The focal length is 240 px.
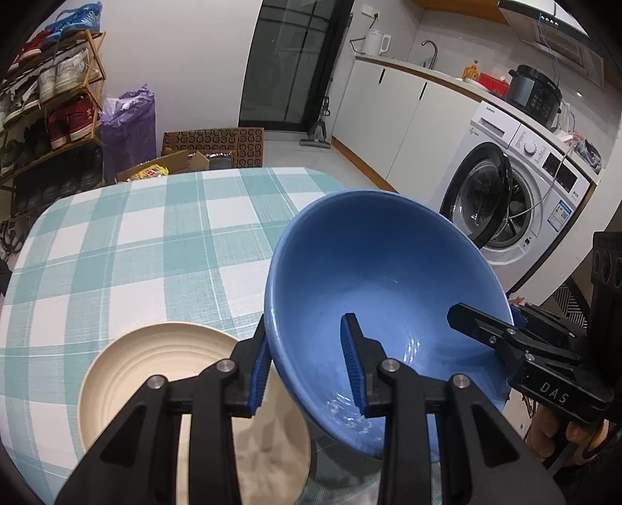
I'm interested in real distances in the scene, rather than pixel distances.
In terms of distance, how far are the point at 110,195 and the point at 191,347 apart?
1.185 ft

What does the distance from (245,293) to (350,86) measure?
1.975 meters

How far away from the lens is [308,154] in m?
1.722

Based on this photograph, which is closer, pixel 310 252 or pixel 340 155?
pixel 310 252

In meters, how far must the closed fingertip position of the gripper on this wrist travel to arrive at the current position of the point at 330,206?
0.068

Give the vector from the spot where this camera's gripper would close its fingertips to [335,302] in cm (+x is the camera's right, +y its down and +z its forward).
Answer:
(1.9, -0.3, 3.8)

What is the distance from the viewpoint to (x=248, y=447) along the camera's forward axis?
0.147 metres

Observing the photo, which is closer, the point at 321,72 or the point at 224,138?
the point at 224,138

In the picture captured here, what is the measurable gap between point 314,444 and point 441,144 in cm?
136.3

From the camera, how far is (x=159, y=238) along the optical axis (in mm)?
295

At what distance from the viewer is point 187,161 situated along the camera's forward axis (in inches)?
32.59

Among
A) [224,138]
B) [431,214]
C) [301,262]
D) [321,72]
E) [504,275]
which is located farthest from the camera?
[321,72]

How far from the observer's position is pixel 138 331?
0.543 feet

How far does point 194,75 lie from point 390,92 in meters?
1.197

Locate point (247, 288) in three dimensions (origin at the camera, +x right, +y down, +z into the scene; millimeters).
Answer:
(-73, 37, 279)

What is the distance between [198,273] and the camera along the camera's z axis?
27.5 centimetres

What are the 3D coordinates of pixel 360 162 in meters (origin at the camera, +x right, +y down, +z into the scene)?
(0.391, -0.727, 1.690)

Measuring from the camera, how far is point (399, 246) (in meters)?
0.181

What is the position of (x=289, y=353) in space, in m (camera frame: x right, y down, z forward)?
(-0.007, 0.035, 0.083)

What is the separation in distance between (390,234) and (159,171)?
0.797 m

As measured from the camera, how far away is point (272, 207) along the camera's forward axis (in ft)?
1.306

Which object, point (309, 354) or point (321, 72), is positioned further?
point (321, 72)

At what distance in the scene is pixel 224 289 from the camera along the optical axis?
0.269 metres

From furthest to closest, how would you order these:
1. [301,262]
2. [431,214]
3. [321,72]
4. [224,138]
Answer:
[321,72]
[224,138]
[431,214]
[301,262]

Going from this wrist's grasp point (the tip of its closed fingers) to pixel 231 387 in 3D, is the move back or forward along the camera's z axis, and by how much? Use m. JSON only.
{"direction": "back", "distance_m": 0.060}

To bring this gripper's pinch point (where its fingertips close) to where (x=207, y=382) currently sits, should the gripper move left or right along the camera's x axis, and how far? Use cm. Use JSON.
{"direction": "left", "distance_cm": 3.4}

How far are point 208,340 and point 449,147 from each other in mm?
1325
